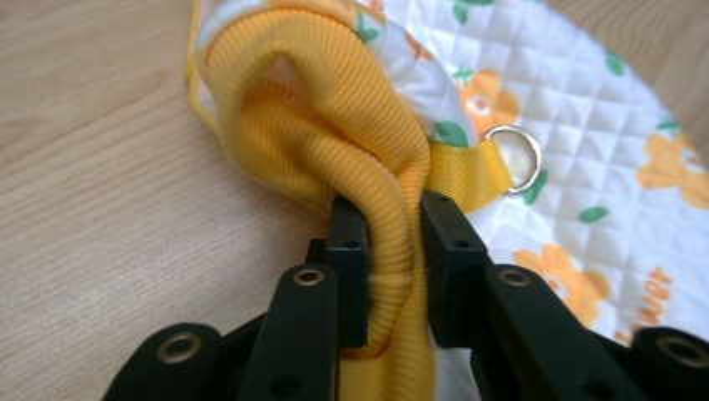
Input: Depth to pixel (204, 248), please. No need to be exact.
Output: Approx. 117 millimeters.
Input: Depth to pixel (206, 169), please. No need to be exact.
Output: Approx. 128 millimeters.
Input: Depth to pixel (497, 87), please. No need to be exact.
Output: Approx. 134 millimeters.
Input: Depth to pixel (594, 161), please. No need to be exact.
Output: Approx. 120 millimeters.
